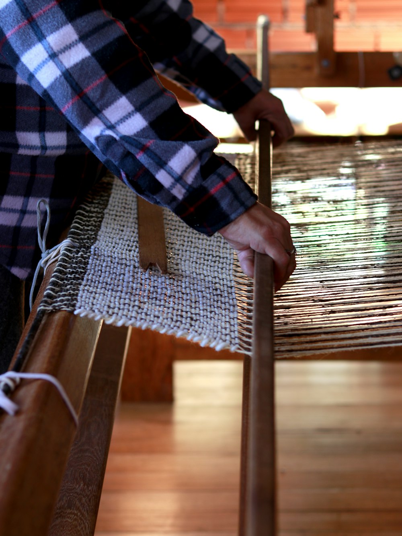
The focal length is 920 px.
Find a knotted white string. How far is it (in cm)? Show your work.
Pixel: (42, 245)
Endpoints: (31, 308), (46, 201)
Apparent span = sqrt((46 - 31)^2 + (308 - 201)^2) = 108 px
Real span ≈ 15.0 cm
Depth = focal length * real span / apparent span = 920 * 15.0 / 108 = 127.8 cm
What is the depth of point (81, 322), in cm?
112.2
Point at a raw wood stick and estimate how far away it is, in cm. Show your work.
Pixel: (151, 236)
Endpoints: (146, 201), (161, 273)
Apparent span = sqrt((161 - 146)^2 + (273 - 201)^2) = 74 px
Real span ≈ 10.4 cm
Depth = focal length * real span / apparent span = 920 * 10.4 / 74 = 129.3 cm
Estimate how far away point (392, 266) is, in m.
1.36
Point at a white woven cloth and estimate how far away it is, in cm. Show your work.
Pixel: (148, 291)
Endpoints: (69, 235), (240, 313)
Apparent span = sqrt((240 - 69)^2 + (313 - 235)^2) = 188 px
Real span ≈ 24.9 cm
Depth = focal length * real span / apparent span = 920 * 24.9 / 188 = 121.9 cm
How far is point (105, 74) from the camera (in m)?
1.12
